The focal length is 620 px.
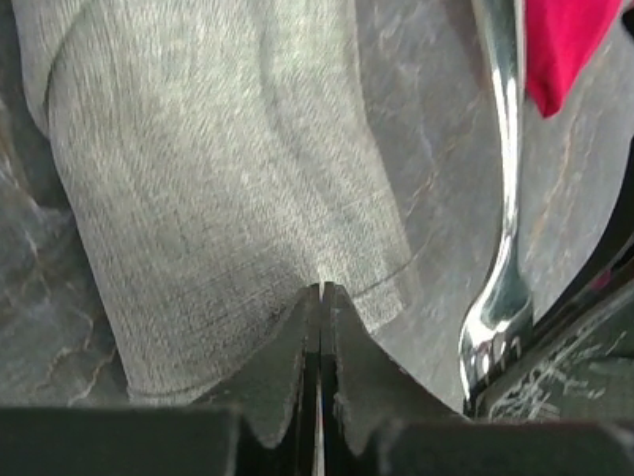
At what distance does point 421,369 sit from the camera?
258 mm

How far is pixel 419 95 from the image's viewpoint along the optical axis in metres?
0.24

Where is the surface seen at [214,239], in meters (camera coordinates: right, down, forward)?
(-0.023, 0.000, 0.139)

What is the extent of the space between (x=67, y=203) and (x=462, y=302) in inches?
7.57

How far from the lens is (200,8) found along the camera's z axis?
0.13 m

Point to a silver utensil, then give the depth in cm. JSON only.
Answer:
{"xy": [490, 32], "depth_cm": 26.8}

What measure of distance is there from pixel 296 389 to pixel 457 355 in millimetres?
207

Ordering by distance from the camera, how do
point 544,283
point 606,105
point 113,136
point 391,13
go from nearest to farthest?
point 113,136, point 391,13, point 544,283, point 606,105

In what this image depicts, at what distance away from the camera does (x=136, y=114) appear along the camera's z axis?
0.413ft

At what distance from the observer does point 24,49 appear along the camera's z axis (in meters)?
0.12

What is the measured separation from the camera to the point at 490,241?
297 mm

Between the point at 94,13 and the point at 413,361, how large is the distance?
0.18 meters

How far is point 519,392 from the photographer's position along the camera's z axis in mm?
154

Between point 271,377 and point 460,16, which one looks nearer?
point 271,377

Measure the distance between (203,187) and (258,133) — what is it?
21 millimetres

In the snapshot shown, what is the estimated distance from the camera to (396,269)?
17.8cm

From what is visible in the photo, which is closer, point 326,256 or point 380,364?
point 380,364

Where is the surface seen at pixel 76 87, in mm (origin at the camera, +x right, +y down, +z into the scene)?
(-46, -29, 118)
